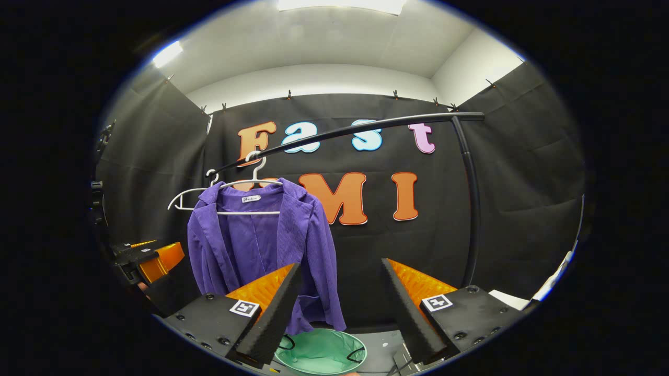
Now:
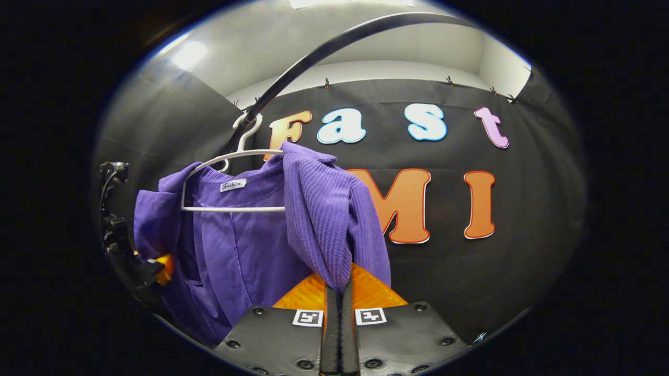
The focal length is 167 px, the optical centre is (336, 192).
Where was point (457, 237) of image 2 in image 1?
[388, 219]
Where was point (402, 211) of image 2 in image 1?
[346, 202]
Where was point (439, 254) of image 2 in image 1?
[377, 232]
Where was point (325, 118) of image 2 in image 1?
[287, 130]
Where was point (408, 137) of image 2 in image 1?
[351, 147]
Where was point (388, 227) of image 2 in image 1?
[337, 214]
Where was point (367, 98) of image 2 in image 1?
[322, 113]
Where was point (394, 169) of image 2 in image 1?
[340, 173]
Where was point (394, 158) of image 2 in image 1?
[340, 164]
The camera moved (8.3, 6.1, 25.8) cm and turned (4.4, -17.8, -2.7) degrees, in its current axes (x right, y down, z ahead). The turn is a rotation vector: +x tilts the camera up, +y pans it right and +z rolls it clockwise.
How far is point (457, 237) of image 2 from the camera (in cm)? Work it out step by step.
Same point in image 1: (388, 219)
Lens distortion: too large to triangulate
Depth by eye ≈ 49.2 cm
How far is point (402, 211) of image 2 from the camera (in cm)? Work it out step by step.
Same point in image 1: (346, 202)
Lens distortion: small
With the camera's turn undone = (346, 202) rotated by (-4.4, 17.8, 2.7) degrees = (400, 218)
Shift in y = 218 − 211 = 7 px, too small to triangulate
Depth by eye ≈ 58.4 cm
